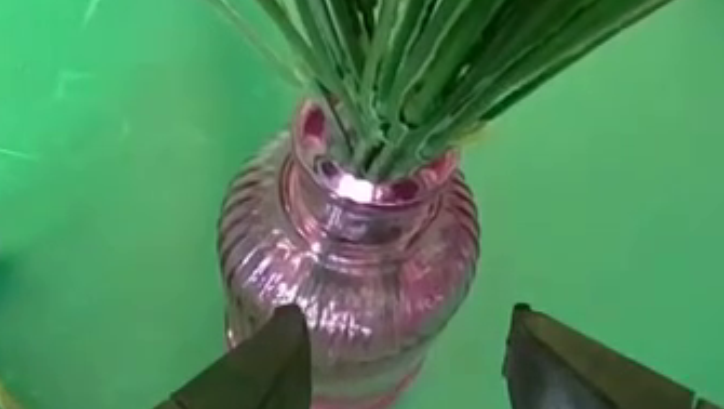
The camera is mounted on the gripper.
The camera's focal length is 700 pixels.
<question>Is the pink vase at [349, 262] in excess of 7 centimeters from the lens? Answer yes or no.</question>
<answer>Yes</answer>
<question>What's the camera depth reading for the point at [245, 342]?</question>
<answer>9.0 centimeters</answer>
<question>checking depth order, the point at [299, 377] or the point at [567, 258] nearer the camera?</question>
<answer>The point at [299, 377]</answer>
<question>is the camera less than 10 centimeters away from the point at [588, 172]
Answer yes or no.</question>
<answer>No</answer>
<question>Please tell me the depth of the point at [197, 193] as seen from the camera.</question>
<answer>24.9 centimeters</answer>
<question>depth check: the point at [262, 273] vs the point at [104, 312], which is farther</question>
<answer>The point at [104, 312]</answer>
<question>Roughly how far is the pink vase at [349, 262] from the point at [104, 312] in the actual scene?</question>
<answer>12.2 centimeters</answer>
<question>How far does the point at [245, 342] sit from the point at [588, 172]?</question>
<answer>21.3 centimeters</answer>
